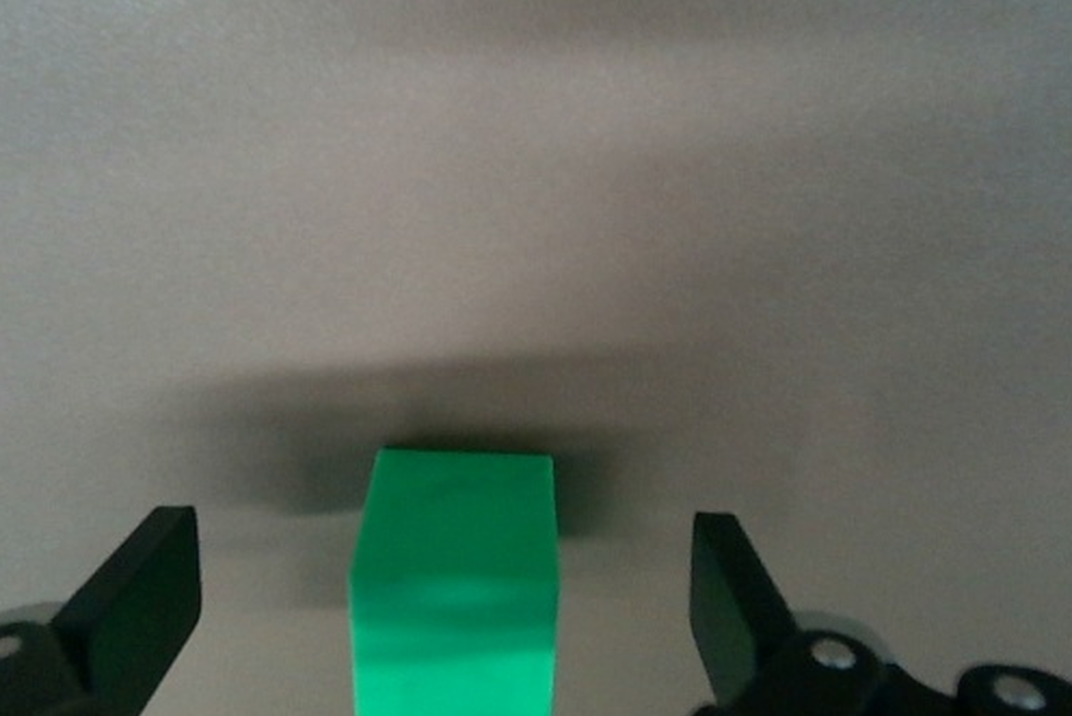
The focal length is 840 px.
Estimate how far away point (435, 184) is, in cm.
14.4
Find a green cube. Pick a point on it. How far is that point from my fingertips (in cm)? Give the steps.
Where the fingertips would meet: pixel (446, 564), depth ≈ 16.4 cm
Green cube: pixel (457, 619), depth ≈ 13.4 cm
Forward = object depth − fingertip depth = 13.4 − 16.4 = -3.0 cm
Right of the fingertips ≈ 0.4 cm
Down from the fingertips ≈ -0.3 cm
Total distance = √(forward² + right² + down²) = √((-3.0)² + 0.4² + (-0.3)²) = 3.0 cm
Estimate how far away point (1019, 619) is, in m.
0.17
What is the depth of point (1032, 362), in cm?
15.1
